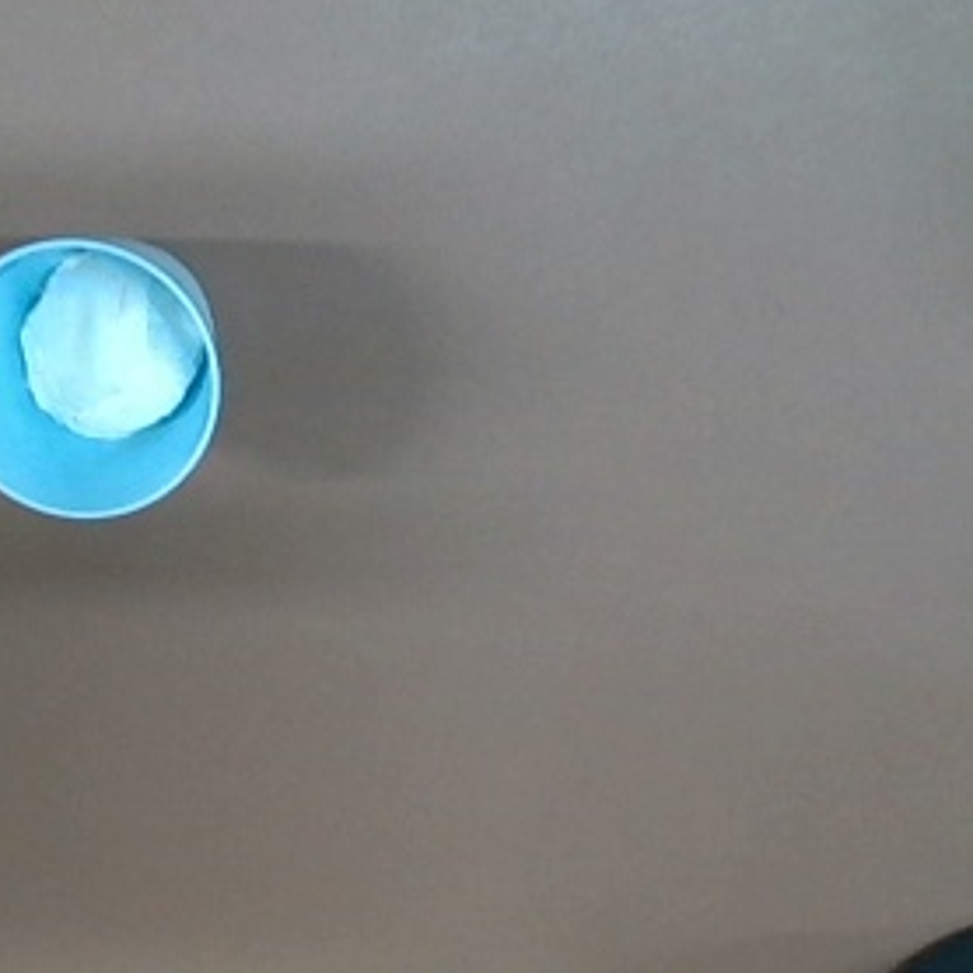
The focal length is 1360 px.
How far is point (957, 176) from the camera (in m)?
0.414
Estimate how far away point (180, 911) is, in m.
0.522
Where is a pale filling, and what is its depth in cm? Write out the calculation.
Pixel: (78, 383)
Opposite edges: (69, 429), (152, 263)
Size in pixels = sqrt((152 - 69)^2 + (429 - 263)^2) = 186 px
Actual size ≈ 5.8 cm
Depth = focal length * actual size / size in pixels = 1360 * 5.8 / 186 = 42.4 cm
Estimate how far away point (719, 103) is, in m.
0.408
